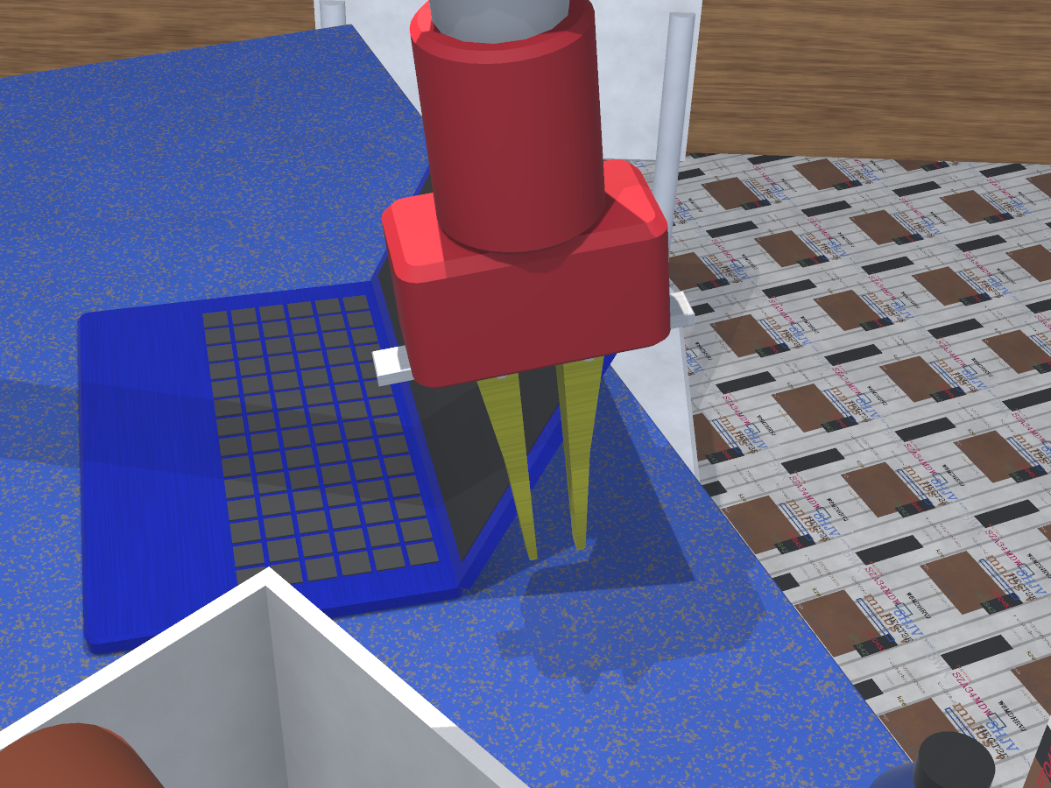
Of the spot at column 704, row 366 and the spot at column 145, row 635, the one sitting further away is the spot at column 704, row 366.
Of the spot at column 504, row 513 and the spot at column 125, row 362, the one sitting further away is the spot at column 125, row 362.
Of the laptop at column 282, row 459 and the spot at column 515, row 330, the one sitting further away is the laptop at column 282, row 459.
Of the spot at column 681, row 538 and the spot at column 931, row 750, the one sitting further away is the spot at column 681, row 538.
